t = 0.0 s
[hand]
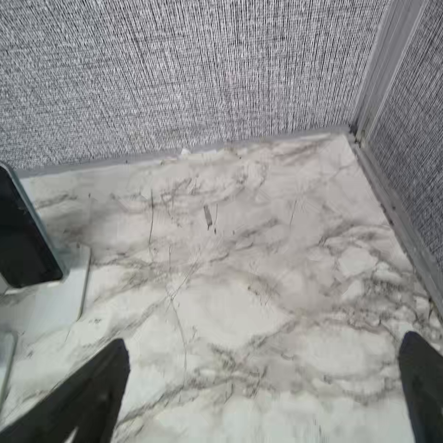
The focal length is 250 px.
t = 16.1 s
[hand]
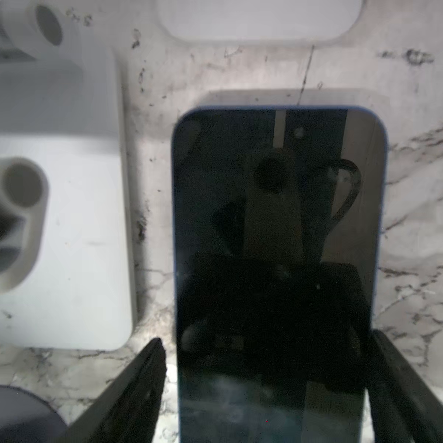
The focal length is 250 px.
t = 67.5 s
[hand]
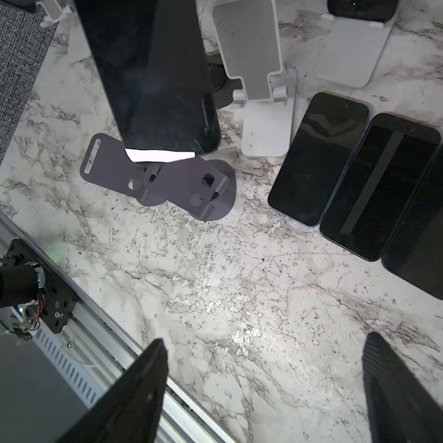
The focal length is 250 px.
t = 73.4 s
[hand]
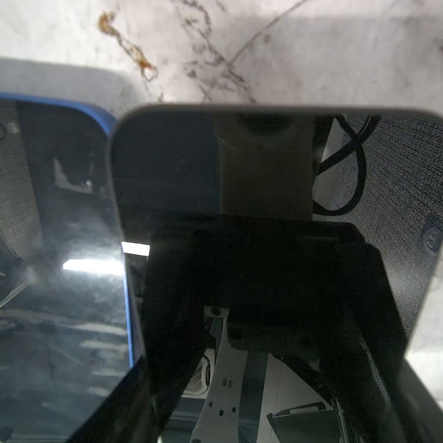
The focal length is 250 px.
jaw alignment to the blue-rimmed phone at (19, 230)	left by 70 millimetres, up by 49 millimetres
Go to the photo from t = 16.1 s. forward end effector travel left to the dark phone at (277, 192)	16 millimetres
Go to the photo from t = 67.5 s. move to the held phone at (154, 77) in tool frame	left by 61 millimetres, up by 89 millimetres, forward by 125 millimetres
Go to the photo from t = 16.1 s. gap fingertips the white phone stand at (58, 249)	81 millimetres
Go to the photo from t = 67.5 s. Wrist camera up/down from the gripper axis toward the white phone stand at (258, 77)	up
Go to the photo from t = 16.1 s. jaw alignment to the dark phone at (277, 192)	right by 11 millimetres, up by 56 millimetres
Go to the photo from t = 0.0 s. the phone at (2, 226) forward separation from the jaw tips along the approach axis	186 millimetres
